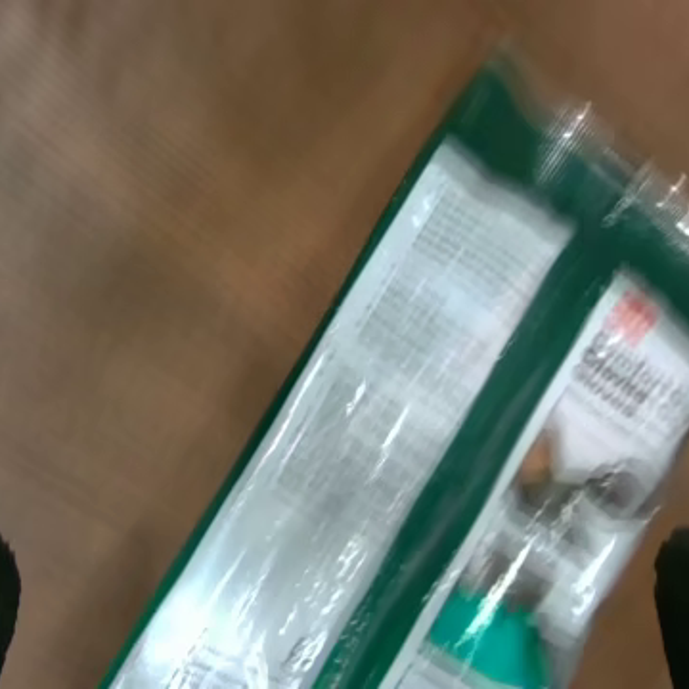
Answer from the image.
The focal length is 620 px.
The lateral shift required before the jaws line up with the package at column 391, row 538 is 0.6 inches right.
In the gripper's forward direction, the gap from the tips to the package at column 391, row 538 measures 2.6 inches.
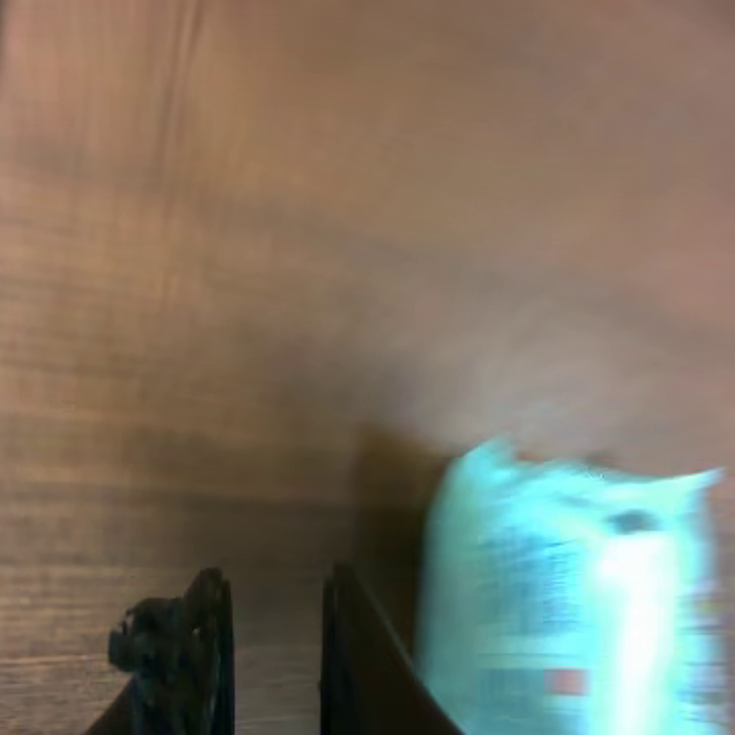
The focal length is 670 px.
The lateral shift required before the jaws line up with the package at column 570, row 650 is 2.2 inches right.
In the gripper's forward direction, the gap from the tips to the package at column 570, row 650 measures 0.8 inches.
